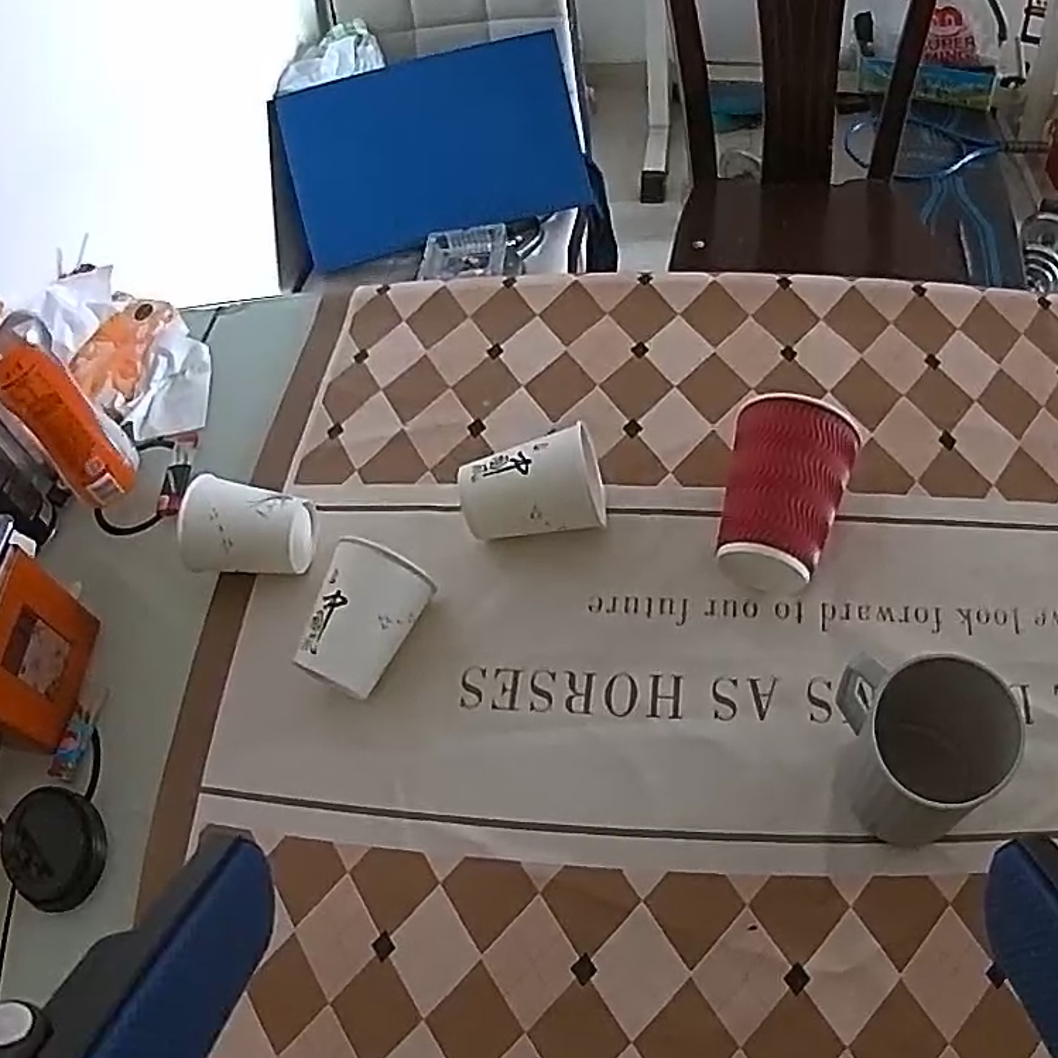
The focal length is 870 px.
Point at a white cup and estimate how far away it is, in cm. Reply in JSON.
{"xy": [370, 601], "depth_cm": 52.2}
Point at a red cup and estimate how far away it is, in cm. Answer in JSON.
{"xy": [786, 479], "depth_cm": 53.1}
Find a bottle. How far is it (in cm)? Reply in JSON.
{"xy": [17, 365], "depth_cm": 50.3}
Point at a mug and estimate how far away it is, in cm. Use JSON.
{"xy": [935, 747], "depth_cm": 46.9}
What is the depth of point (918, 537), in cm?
58.4
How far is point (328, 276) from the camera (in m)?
1.203
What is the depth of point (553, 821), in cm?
50.4
